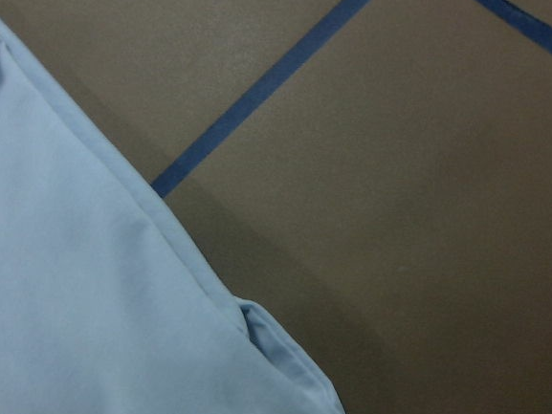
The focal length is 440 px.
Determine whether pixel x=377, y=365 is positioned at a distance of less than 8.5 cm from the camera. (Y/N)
N
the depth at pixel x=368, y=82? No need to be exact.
20 cm
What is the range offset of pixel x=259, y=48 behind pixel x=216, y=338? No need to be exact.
3 cm
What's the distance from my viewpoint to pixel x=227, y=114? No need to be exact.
21 cm
